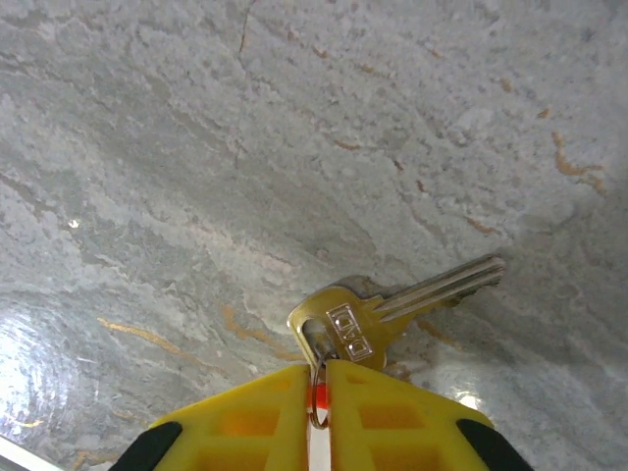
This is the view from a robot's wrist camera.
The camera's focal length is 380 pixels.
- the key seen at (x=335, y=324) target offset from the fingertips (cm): right: 0.4, then up: 1.1, then forward: 0.8
